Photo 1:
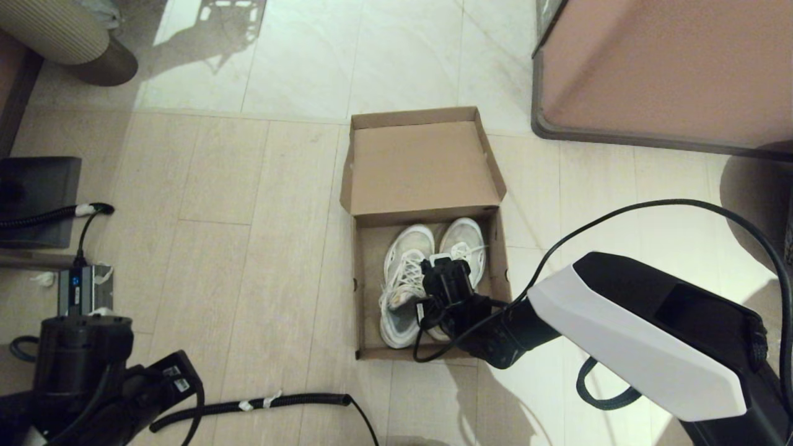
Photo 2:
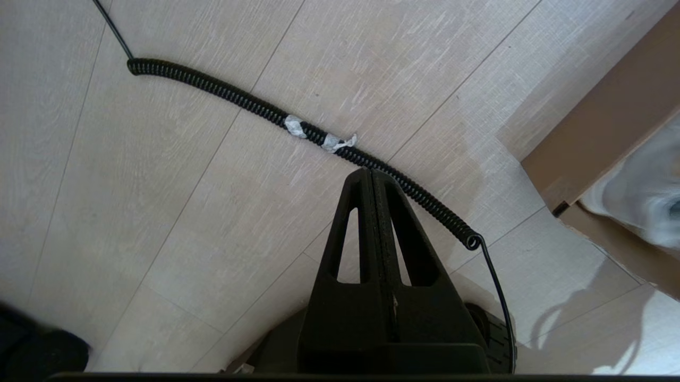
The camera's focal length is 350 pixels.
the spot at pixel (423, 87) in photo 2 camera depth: 403 mm
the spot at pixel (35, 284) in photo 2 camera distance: 796 mm
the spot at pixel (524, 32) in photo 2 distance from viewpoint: 352 mm
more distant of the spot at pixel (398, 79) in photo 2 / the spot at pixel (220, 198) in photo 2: The spot at pixel (220, 198) in photo 2
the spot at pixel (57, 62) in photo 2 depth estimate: 492 mm
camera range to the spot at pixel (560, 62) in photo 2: 361 mm
